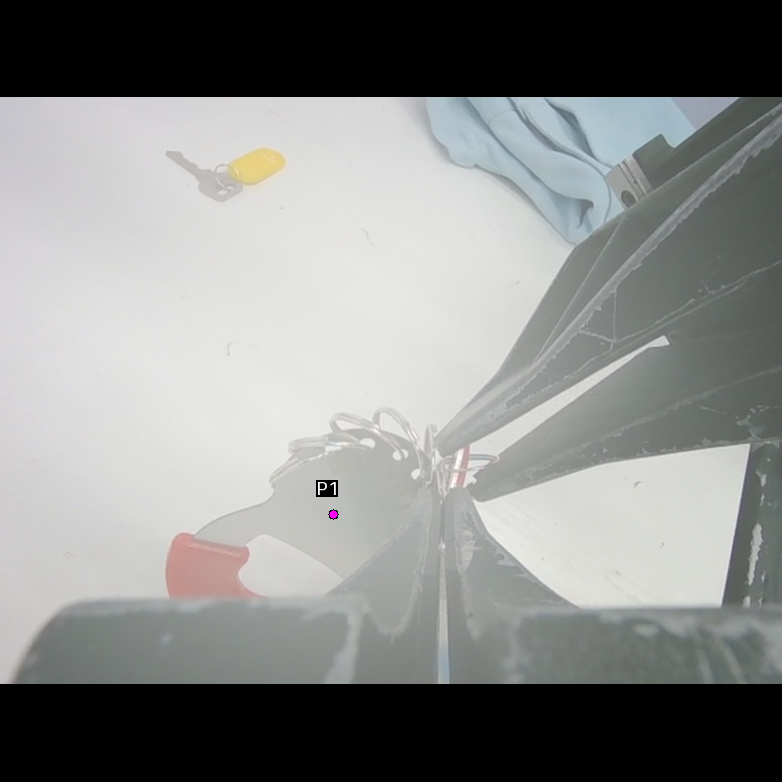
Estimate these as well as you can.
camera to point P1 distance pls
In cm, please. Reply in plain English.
14.4cm or so.
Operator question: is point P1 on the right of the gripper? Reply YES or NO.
NO
